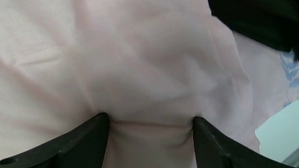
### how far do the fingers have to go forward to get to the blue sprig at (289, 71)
Around 9.7 cm

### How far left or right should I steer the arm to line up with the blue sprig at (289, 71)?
14.4 cm right

